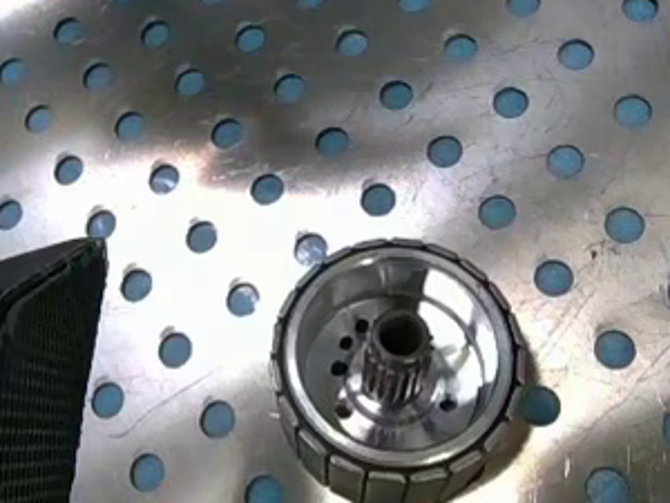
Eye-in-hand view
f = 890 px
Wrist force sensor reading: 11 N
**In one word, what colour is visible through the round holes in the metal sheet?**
Blue

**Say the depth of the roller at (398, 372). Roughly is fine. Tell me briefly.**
Approximately 12 centimetres.

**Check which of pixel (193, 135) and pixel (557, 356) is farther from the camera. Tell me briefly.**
Pixel (193, 135).

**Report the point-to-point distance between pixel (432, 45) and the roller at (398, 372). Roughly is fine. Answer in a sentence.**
My estimate is 7 centimetres.

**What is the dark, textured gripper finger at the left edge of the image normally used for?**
It is normally used for grasping and holding objects.

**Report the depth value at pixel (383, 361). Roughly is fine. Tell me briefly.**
Around 12 centimetres.

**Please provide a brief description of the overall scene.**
A round, shiny metal part with a hollow, ridged central hub rests on a scratched metal sheet perforated with many round holes. A dark, textured gripper finger is partly visible at the left edge. Bright light reflects from the metal surface.

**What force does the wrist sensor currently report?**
The wrist sensor reports a force of 11 N.

